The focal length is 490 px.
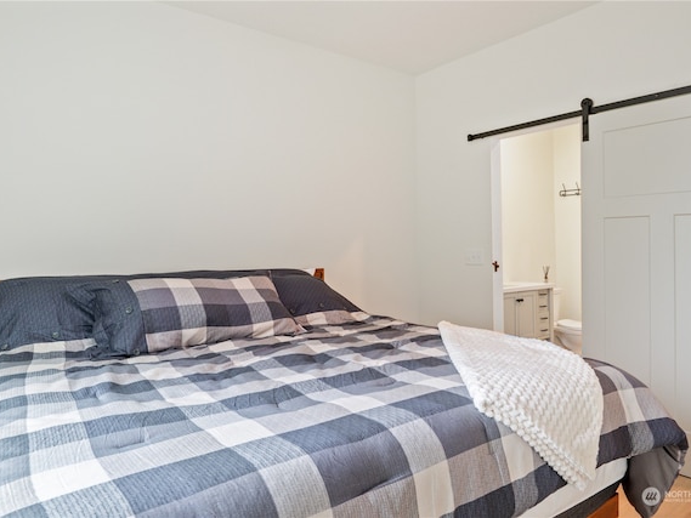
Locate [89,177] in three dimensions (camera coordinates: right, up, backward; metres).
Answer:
(-1.25, 0.40, -2.40)

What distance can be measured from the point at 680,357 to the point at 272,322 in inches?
77.5

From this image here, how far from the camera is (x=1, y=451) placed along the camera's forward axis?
90 cm

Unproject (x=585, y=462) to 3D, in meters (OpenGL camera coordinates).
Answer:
(0.62, -0.53, -1.28)

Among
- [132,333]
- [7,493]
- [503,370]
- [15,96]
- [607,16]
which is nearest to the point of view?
[7,493]

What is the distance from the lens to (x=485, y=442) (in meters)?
1.12

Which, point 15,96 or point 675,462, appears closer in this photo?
point 675,462

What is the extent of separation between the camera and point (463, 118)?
346 cm

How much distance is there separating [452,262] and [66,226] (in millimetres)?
2438

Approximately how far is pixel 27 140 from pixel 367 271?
2.13 meters

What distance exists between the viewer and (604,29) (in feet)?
8.74

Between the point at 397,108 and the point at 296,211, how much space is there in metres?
1.19

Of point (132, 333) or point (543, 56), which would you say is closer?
point (132, 333)

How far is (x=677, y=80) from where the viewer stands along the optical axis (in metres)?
2.40

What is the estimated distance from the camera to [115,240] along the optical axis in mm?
2476

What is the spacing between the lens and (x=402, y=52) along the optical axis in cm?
330

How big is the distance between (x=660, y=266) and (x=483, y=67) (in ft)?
5.53

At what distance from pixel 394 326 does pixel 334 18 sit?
178 cm

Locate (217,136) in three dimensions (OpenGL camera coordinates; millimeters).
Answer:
(-721, 693, -2792)

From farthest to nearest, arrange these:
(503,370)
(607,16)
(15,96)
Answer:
(607,16) > (15,96) > (503,370)

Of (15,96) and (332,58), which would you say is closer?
(15,96)

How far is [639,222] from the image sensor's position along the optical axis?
8.32 feet

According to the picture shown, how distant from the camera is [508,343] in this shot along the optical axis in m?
1.71
